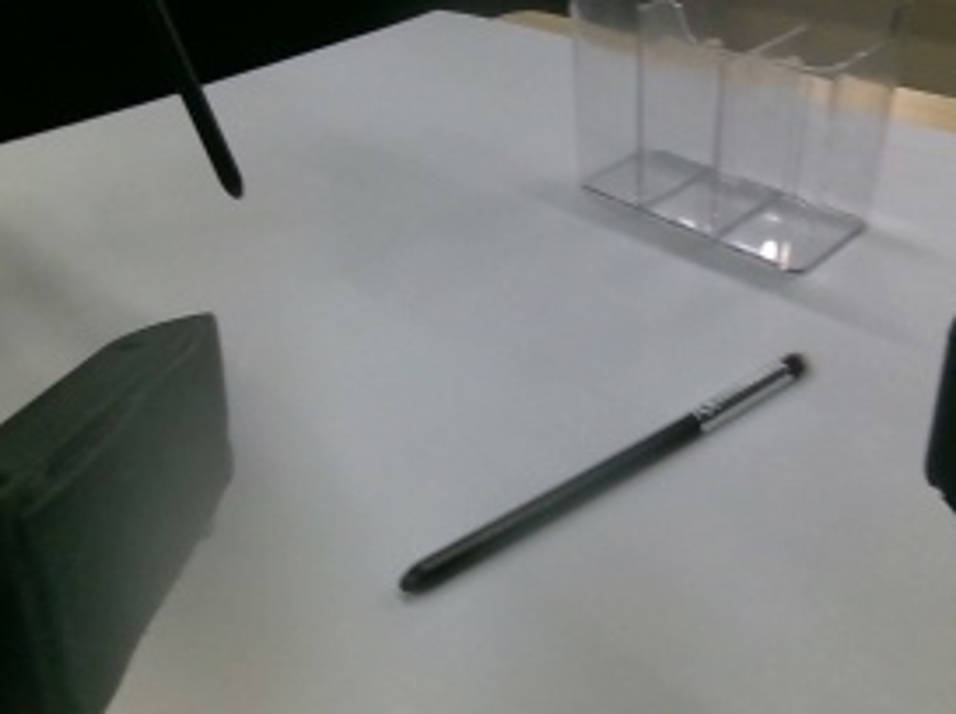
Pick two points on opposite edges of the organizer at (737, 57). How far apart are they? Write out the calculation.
Real span: about 13.0 cm
Edges: (576, 95), (882, 131)
Apparent span = sqrt((882 - 576)^2 + (131 - 95)^2) = 308 px
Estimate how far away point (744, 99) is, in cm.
28.4
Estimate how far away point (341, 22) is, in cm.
100.2
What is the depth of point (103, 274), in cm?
35.5
